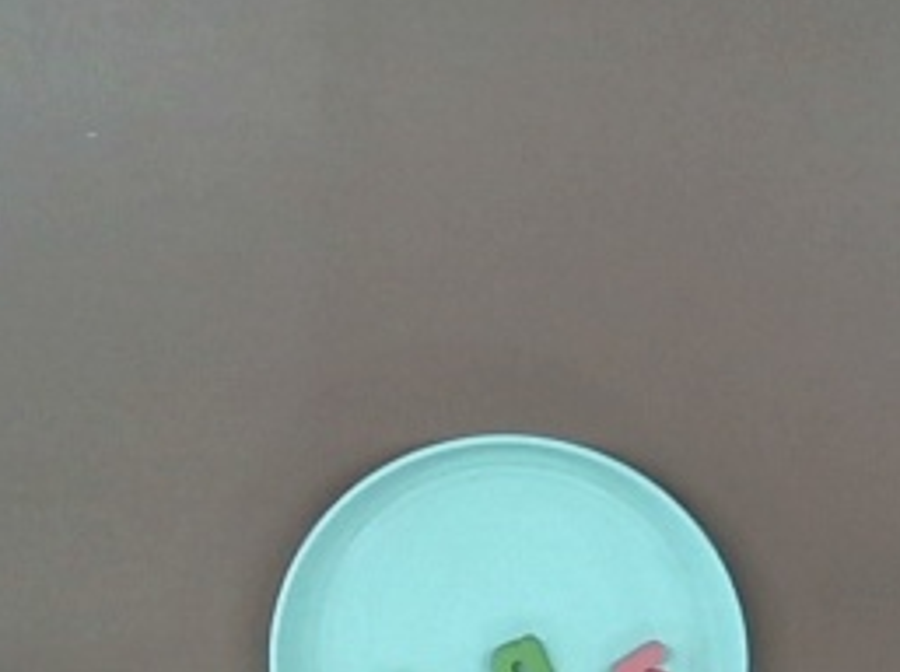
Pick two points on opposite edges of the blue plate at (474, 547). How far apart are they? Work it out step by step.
Actual size ≈ 19.8 cm
Edge pixels: (271, 665), (747, 665)
Apparent size = 747 - 271 = 476 px
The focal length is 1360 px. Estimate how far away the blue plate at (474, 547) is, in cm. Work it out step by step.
Depth = focal length × actual size / apparent size = 1360 × 19.8 / 476 = 56.6 cm
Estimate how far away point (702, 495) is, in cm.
57.1
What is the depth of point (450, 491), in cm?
56.7
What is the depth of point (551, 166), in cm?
54.7
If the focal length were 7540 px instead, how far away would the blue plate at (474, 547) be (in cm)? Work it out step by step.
Depth = focal length × actual size / apparent size = 7540 × 19.8 / 476 = 313.6 cm
